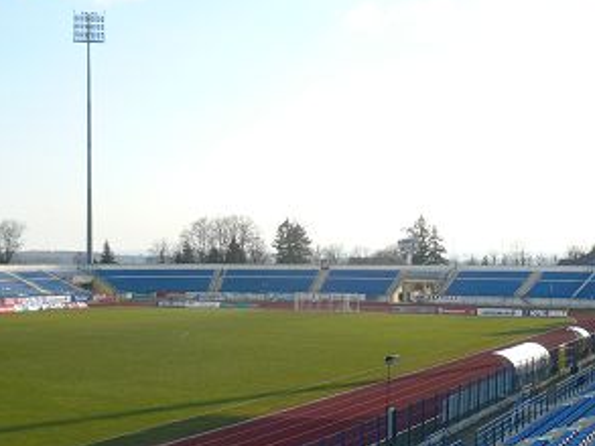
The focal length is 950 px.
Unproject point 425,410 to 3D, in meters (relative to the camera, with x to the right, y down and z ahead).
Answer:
(4.04, 5.94, 29.64)

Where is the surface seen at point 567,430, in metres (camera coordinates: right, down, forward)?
(6.17, 4.76, 21.47)

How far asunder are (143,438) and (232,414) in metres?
4.81

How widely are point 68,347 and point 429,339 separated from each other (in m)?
21.9

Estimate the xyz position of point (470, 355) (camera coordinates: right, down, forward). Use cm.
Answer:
(902, 697, 4937)

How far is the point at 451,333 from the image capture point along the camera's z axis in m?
62.9

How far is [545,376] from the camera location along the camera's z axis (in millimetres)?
39252

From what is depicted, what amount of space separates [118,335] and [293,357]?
55.3 feet

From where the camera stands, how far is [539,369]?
38.6 m

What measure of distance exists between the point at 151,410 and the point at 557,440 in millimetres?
16876

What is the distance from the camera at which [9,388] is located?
38.4 m

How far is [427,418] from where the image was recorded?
29837 mm

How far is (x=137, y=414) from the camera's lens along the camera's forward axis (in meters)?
32.3

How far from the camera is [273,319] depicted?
252 ft

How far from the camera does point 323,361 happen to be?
47142 mm

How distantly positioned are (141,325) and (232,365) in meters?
25.6

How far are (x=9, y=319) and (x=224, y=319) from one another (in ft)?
57.5

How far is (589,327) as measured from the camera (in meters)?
65.9
